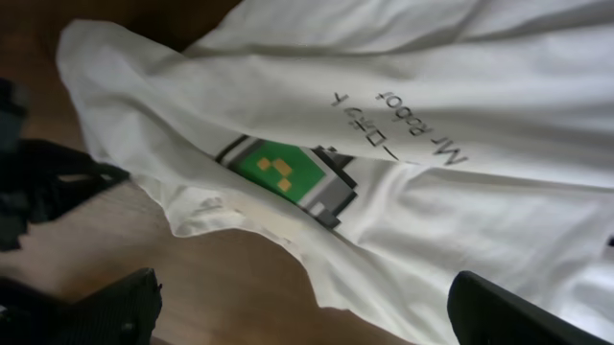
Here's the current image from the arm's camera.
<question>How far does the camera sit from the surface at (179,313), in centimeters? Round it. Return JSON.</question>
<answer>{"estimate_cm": 36}</answer>
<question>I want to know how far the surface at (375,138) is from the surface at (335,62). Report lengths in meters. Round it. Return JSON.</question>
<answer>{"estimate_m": 0.07}</answer>
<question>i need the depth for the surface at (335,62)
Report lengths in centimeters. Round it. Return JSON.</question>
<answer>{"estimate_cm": 25}</answer>
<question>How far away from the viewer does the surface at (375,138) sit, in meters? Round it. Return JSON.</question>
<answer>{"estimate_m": 0.25}</answer>
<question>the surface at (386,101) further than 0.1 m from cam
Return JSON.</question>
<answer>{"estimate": true}</answer>
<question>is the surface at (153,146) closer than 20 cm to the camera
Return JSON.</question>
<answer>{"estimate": false}</answer>
